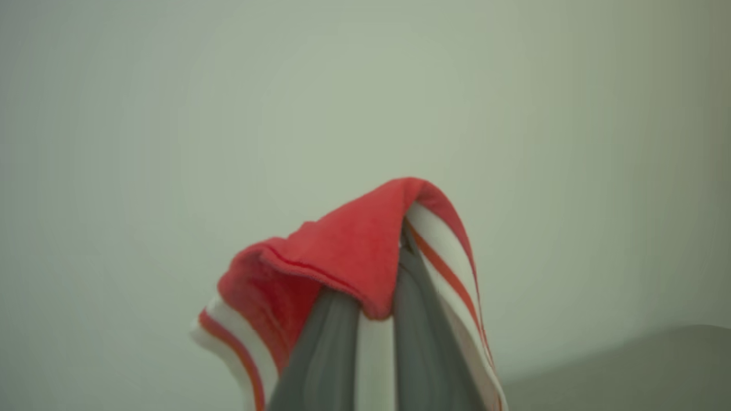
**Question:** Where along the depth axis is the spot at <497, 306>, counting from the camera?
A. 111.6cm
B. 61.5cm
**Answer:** B.

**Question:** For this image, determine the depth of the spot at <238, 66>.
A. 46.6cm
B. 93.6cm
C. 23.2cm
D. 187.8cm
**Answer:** A.

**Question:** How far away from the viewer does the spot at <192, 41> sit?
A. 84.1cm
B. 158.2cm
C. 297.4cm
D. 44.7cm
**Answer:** D.

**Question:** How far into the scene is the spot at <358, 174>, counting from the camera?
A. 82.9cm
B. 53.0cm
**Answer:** B.

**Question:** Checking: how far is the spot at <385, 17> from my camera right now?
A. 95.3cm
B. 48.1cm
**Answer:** B.

